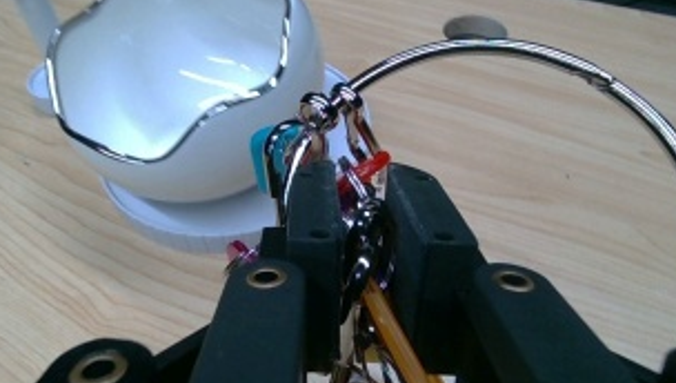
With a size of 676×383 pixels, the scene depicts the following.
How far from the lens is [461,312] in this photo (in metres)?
0.08

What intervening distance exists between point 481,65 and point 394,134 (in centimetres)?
10.0

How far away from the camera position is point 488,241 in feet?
0.84

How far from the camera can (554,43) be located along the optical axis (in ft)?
1.23

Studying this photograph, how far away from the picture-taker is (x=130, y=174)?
0.21 metres

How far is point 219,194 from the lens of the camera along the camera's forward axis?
0.23 meters

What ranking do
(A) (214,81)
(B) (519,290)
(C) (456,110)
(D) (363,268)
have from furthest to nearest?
(C) (456,110) → (A) (214,81) → (D) (363,268) → (B) (519,290)

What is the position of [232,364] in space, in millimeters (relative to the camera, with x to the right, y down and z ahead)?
(-12, 20, 56)

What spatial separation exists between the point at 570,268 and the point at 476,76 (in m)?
0.16

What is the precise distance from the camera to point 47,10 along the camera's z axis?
0.30m

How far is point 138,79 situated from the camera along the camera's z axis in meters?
0.28

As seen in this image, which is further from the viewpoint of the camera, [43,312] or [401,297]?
[43,312]

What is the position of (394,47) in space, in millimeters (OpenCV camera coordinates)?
(44, -111, 375)

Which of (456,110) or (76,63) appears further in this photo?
(456,110)

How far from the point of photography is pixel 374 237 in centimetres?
10.0

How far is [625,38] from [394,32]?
0.577 feet

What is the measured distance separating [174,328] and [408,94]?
8.41 inches

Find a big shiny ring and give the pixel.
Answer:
(661, 130)

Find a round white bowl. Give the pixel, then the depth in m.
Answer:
[172, 87], 0.285 m
